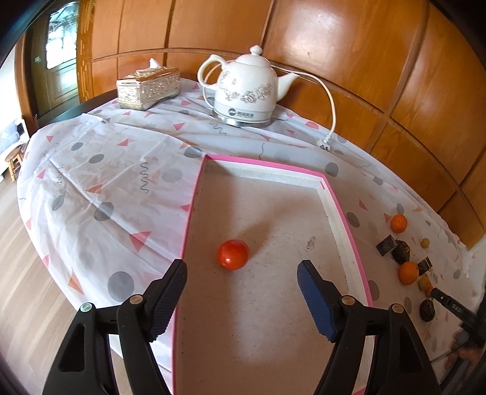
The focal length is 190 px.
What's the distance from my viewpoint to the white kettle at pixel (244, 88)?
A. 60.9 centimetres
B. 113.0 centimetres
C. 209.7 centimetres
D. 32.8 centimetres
D

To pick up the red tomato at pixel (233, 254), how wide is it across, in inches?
1.2 inches

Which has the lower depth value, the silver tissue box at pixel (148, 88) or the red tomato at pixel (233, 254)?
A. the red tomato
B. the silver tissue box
A

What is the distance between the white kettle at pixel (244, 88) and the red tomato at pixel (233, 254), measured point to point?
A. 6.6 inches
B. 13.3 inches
B

